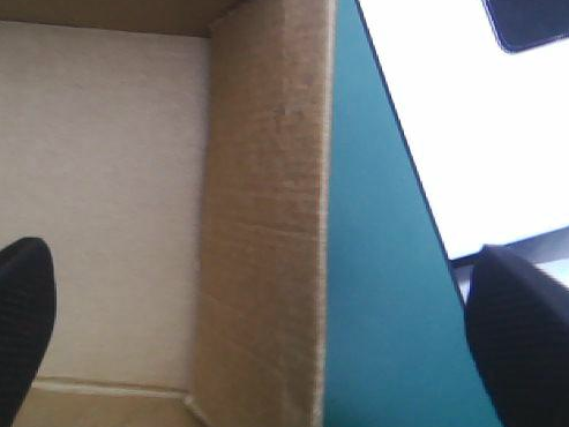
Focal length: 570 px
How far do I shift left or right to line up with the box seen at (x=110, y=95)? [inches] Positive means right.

-3.0

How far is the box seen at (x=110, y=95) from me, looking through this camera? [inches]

11.5

